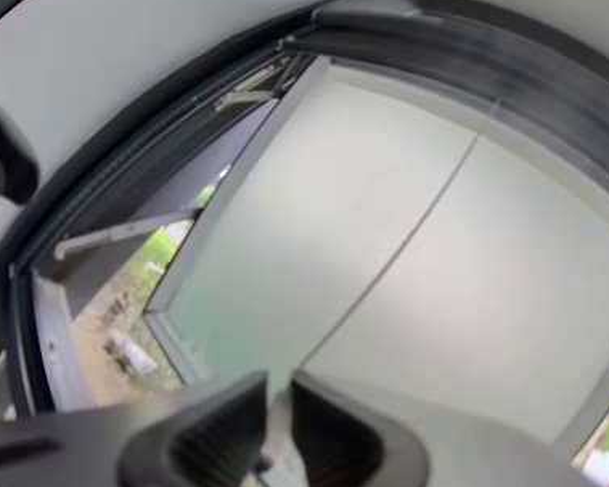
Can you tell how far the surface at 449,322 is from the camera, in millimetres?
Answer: roughly 330 millimetres
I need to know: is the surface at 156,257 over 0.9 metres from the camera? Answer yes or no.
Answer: yes
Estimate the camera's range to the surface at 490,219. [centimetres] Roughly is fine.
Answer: roughly 34 centimetres
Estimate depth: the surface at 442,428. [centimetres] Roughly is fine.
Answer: roughly 29 centimetres
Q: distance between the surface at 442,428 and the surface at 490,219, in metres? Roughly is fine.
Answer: roughly 0.33 metres
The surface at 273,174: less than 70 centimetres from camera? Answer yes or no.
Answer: yes
